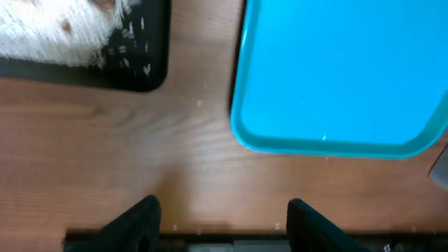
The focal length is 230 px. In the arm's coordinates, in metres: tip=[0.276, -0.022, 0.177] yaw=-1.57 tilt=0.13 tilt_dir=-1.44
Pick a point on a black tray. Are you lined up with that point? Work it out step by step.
Black tray: pixel (143, 52)
Where the gripper would land: (204, 87)
Error right in the image ≈ -0.061 m
Error up in the image ≈ 0.040 m
Image right, in the arm's axes = (cos(yaw), sin(yaw)) = (cos(-1.57), sin(-1.57)) = (0.001, -1.000)
Image up, in the arm's axes = (-sin(yaw), cos(yaw)) = (1.000, 0.001)
Move = error right * image right + error up * image up = -0.061 * (0.001, -1.000) + 0.040 * (1.000, 0.001) = (0.040, 0.061) m
Goal = tip + move = (0.276, -0.022) + (0.040, 0.061) = (0.316, 0.039) m
Length of the move = sqrt(0.040^2 + 0.061^2) = 0.073 m
Lined up (within 0.02 m)? 0.073 >= 0.02, so no
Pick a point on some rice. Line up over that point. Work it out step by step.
Rice: pixel (57, 35)
Where the gripper would land: (204, 87)
Error right in the image ≈ -0.139 m
Error up in the image ≈ 0.057 m
Image right, in the arm's axes = (cos(yaw), sin(yaw)) = (cos(-1.57), sin(-1.57)) = (0.001, -1.000)
Image up, in the arm's axes = (-sin(yaw), cos(yaw)) = (1.000, 0.001)
Move = error right * image right + error up * image up = -0.139 * (0.001, -1.000) + 0.057 * (1.000, 0.001) = (0.057, 0.139) m
Goal = tip + move = (0.276, -0.022) + (0.057, 0.139) = (0.333, 0.117) m
Length of the move = sqrt(0.057^2 + 0.139^2) = 0.150 m
Lined up already (within 0.02 m)? 0.150 >= 0.02, so no
